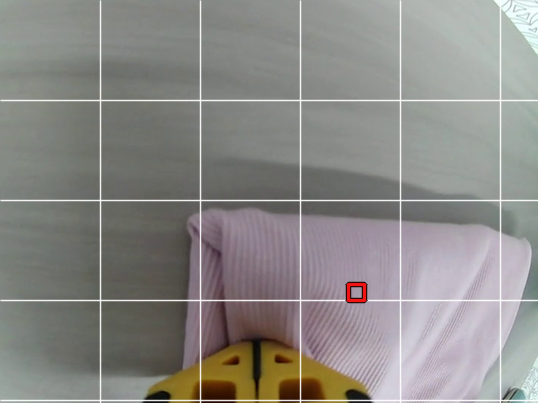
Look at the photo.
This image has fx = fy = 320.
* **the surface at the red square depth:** 9.1 cm
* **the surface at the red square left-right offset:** 3.1 cm to the right
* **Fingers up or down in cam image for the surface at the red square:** up
